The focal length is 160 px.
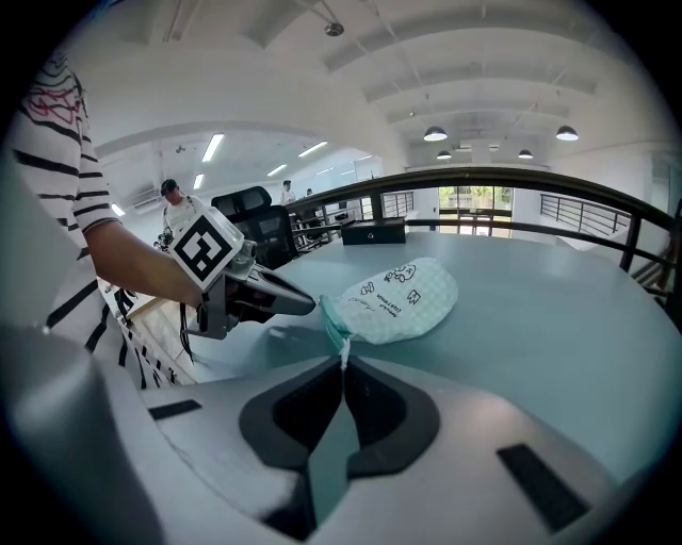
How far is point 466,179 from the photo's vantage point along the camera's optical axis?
511mm

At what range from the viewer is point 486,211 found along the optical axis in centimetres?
411.3

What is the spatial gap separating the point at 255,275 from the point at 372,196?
0.790 metres

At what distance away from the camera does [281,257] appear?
974 millimetres

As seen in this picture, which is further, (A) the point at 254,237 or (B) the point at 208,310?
(A) the point at 254,237

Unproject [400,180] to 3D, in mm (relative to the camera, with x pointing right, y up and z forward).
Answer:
(264, 443, 663)

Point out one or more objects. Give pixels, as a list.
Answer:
- pouch (400, 299)

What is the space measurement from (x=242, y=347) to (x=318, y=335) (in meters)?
0.131

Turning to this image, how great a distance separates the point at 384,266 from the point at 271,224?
81.5 centimetres

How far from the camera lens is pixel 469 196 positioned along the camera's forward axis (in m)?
4.295

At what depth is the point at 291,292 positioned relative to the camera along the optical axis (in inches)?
8.71

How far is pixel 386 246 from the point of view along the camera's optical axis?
548 mm

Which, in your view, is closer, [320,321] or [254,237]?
[320,321]

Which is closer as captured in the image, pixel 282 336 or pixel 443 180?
pixel 282 336

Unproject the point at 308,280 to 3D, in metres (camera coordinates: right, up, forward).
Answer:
(-0.091, -0.013, 0.415)

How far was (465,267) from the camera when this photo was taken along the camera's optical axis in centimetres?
32.7

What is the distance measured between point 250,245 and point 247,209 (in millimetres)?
843

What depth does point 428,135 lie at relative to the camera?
2478 mm
